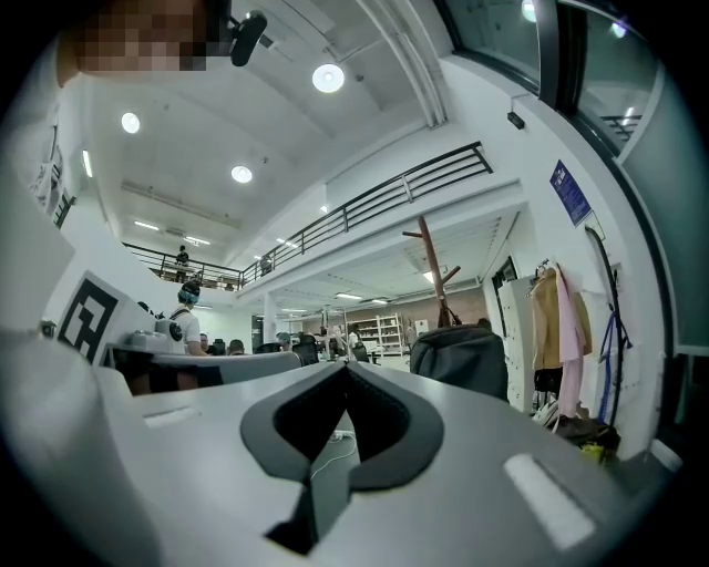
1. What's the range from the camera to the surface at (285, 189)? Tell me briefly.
The depth of the surface at (285, 189) is 463.4 cm.
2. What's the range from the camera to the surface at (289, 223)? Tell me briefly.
The depth of the surface at (289, 223) is 541.9 cm.
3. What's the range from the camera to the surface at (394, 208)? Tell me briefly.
The depth of the surface at (394, 208) is 261.2 cm.
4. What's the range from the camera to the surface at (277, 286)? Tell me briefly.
The depth of the surface at (277, 286) is 396.2 cm.
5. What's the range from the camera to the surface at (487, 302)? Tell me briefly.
The depth of the surface at (487, 302) is 549.5 cm.
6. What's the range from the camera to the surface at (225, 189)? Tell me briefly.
The depth of the surface at (225, 189) is 433.9 cm.
